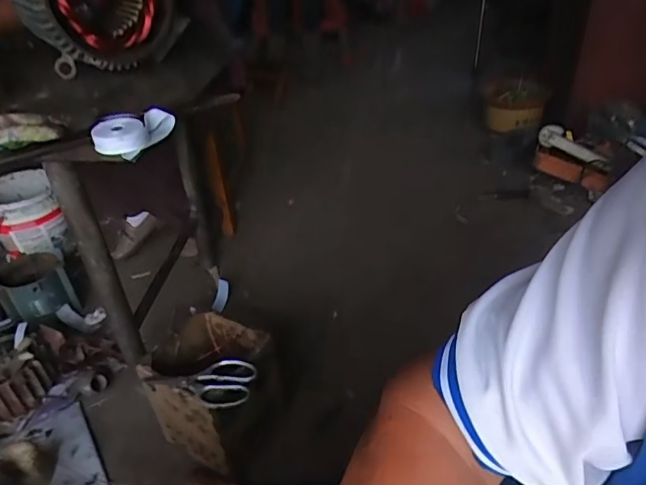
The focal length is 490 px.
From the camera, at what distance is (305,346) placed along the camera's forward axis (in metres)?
1.959

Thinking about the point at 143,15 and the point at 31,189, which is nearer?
the point at 143,15

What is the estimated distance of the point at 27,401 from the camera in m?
1.133

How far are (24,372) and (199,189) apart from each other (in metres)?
0.638

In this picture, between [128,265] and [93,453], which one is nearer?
[93,453]

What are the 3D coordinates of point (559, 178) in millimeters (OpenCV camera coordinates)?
(784, -211, 1629)

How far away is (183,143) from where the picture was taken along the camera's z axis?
1274 millimetres

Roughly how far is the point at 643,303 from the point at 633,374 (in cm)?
3.4

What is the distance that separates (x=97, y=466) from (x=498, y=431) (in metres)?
0.995

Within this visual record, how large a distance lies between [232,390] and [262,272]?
1.007 m

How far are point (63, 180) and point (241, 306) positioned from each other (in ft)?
2.561

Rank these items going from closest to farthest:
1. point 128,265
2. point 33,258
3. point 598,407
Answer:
point 598,407
point 33,258
point 128,265

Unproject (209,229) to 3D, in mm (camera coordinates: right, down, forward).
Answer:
(-358, -41, 1556)

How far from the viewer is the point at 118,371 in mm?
1223

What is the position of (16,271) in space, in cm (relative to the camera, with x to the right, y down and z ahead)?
(-88.3, 8.4, 141.7)

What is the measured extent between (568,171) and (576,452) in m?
1.557

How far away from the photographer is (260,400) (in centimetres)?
94.4

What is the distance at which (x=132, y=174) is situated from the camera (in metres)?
1.224

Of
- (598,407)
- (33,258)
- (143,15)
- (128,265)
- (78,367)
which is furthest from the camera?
(128,265)

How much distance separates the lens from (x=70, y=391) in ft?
3.844

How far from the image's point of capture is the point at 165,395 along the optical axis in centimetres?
90.8

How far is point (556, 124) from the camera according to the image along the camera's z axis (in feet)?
4.531

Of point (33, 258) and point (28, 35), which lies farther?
point (33, 258)
